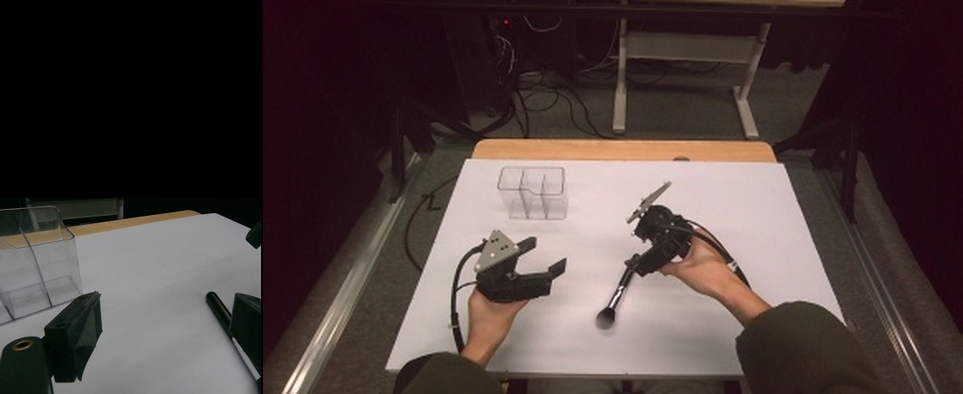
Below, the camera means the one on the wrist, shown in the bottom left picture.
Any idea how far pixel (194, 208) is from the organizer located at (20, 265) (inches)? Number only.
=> 51.5
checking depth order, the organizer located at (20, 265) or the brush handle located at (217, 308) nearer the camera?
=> organizer
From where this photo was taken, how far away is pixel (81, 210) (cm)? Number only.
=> 159.9
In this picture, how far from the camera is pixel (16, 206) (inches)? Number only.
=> 53.7
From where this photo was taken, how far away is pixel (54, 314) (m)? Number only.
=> 0.231
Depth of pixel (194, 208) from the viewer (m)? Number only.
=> 1.222
